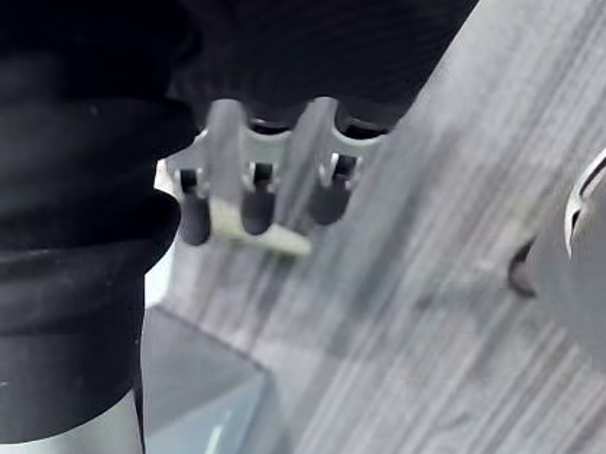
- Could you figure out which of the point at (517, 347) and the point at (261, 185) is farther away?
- the point at (517, 347)
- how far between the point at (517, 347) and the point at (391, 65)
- 22.8 inches
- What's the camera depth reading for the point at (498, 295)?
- 23.2 inches
